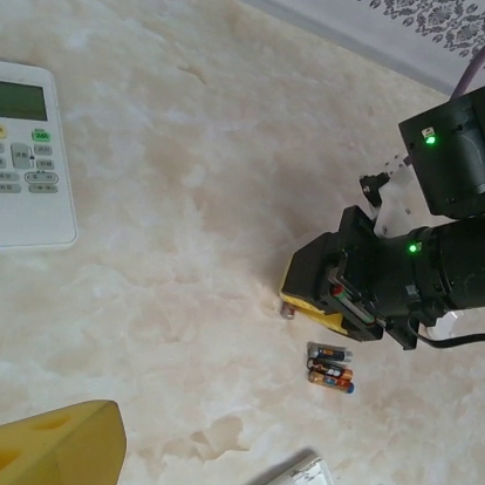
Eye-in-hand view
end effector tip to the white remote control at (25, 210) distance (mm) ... 267
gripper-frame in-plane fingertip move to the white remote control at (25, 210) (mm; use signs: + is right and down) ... (-178, 26)
